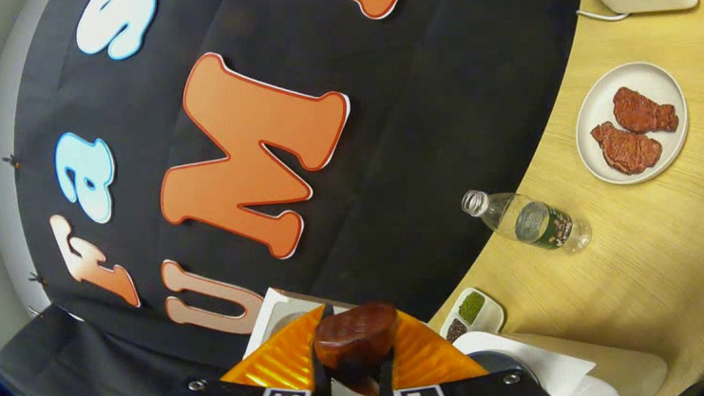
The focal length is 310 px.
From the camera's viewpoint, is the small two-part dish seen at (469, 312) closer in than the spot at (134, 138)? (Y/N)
N
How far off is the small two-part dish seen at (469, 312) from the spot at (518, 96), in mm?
Looks like 519 millimetres.
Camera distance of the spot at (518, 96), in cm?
That's 51.8 centimetres.
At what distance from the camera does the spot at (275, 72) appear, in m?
About 0.473 metres from the camera.
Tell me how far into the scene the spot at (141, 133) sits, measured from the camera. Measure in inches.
About 19.4 inches from the camera.
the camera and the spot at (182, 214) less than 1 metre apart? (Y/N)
Y
